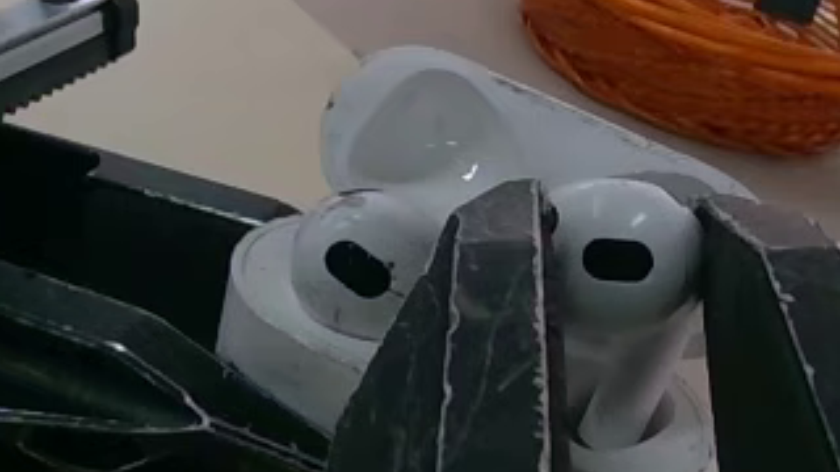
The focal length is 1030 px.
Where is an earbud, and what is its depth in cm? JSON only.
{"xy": [360, 250], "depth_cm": 10.0}
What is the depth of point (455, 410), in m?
0.06
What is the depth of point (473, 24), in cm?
51.8
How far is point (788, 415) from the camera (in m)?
0.07
